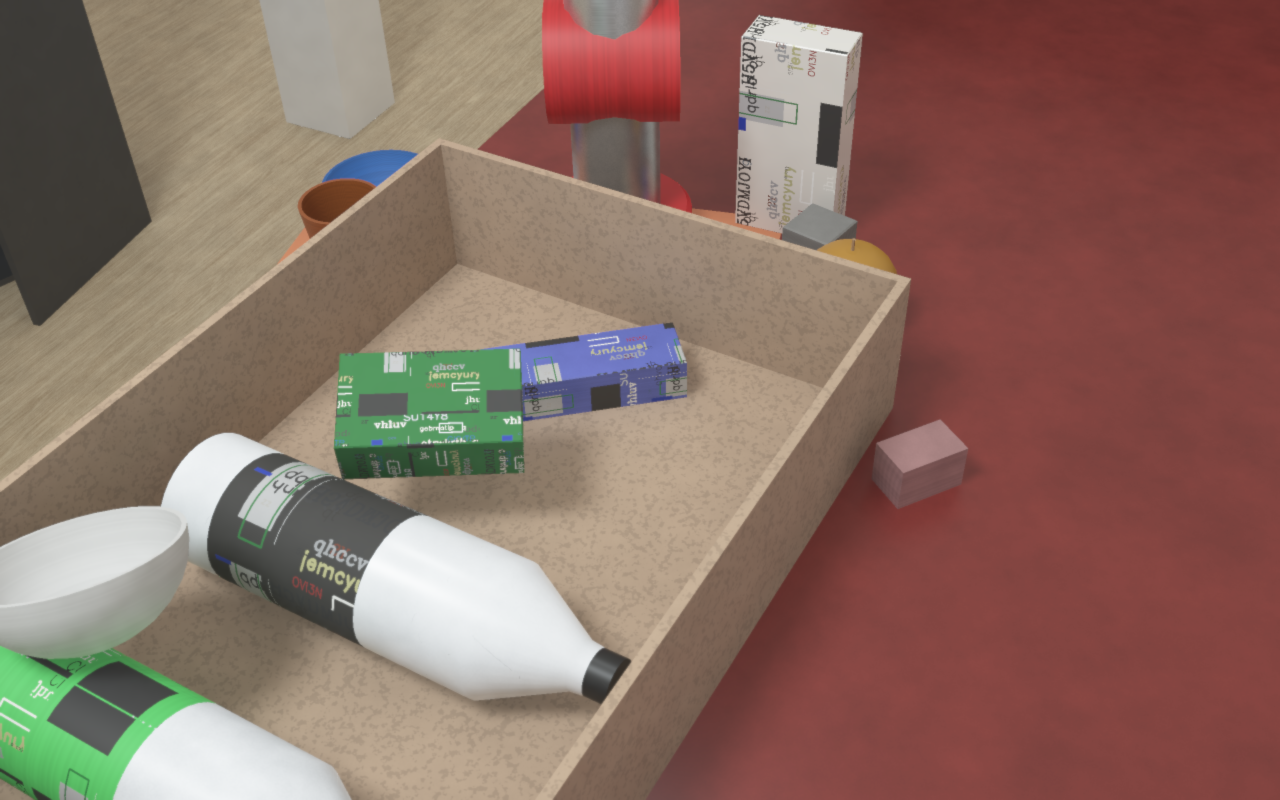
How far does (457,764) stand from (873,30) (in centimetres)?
98.3

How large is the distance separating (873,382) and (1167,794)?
319 millimetres

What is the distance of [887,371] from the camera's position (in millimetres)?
951

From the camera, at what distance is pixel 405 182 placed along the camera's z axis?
1.044 meters

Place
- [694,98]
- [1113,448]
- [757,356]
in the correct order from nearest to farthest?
1. [1113,448]
2. [757,356]
3. [694,98]

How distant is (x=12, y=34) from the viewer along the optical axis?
6.848 feet

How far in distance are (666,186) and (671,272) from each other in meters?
0.171

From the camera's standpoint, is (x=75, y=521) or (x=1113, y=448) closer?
(x=75, y=521)

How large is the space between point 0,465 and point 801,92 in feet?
4.897

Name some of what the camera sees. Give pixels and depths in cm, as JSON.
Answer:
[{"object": "bottle", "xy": [384, 575], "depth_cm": 78.1}, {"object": "box", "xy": [794, 120], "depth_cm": 109.9}]

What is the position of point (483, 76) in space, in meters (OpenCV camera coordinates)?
(-0.338, -0.700, 2.906)

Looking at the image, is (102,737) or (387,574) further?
(387,574)

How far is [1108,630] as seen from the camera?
847mm

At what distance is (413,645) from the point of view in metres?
0.774

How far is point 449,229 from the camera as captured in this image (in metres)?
1.120

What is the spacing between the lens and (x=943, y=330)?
107.3cm

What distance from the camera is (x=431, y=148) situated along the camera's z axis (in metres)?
1.065

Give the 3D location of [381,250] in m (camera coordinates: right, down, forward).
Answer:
(-0.201, -0.116, 1.045)
